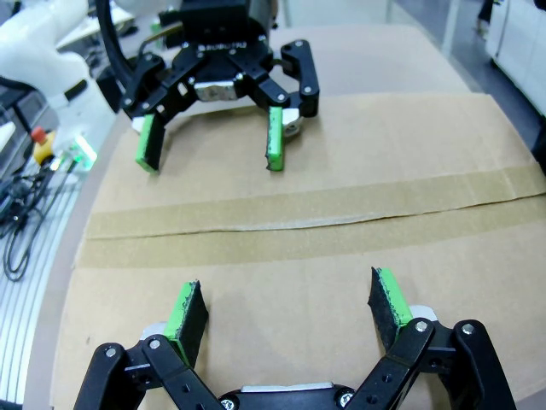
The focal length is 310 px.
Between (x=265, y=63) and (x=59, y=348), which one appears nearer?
(x=59, y=348)

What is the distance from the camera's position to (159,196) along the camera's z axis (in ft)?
0.669

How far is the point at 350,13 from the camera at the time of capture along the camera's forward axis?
2.616m

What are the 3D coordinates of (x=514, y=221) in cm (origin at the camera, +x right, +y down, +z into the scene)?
(14.7, 0.6, 14.9)

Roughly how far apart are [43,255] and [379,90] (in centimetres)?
66.9

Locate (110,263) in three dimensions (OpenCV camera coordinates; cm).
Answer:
(-10.4, 3.3, 17.7)

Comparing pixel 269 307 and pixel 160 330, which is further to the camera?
pixel 269 307

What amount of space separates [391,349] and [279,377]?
66mm

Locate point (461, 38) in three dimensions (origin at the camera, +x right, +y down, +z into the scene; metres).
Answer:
(1.741, -1.613, 2.189)

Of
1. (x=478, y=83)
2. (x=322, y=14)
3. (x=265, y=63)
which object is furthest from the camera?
(x=322, y=14)

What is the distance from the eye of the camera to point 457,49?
2.060m

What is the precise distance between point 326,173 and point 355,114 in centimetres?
6.6

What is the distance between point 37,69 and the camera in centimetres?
38.4

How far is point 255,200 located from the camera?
0.628ft

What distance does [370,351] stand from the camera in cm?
12.9

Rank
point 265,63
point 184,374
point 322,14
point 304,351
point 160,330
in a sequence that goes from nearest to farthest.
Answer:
point 184,374 < point 160,330 < point 304,351 < point 265,63 < point 322,14

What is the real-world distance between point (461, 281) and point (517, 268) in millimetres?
40

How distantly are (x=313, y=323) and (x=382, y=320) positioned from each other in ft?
0.120

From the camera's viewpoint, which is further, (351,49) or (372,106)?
(351,49)

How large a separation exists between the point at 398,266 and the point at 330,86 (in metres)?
0.359

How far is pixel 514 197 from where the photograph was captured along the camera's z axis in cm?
15.9

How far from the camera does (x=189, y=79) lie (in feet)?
0.712

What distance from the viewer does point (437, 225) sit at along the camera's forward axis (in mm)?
158
